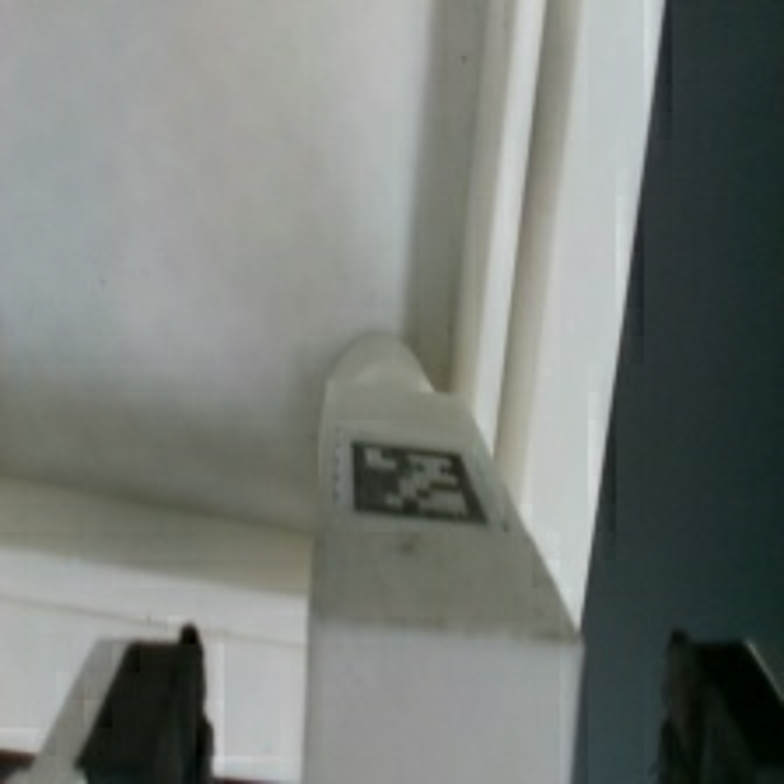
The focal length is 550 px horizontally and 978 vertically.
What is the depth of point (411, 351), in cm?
15.3
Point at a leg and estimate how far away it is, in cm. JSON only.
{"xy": [414, 491], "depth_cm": 8.7}
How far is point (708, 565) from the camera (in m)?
0.181
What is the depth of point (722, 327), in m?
0.172
